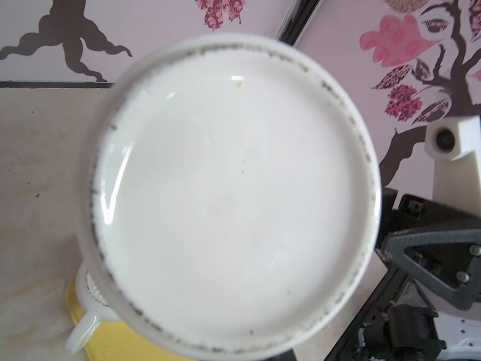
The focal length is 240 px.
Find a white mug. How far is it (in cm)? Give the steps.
Pixel: (229, 187)
Endpoints: (77, 188), (379, 209)
Size in the image = sqrt((379 - 77)**2 + (209 - 188)**2) = 303 px
Actual size ~ 7.4 cm
Depth = focal length * actual size / size in the image = 240 * 7.4 / 303 = 5.9 cm
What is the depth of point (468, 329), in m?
0.39
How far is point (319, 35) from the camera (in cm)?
73.9
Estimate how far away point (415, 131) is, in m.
0.62
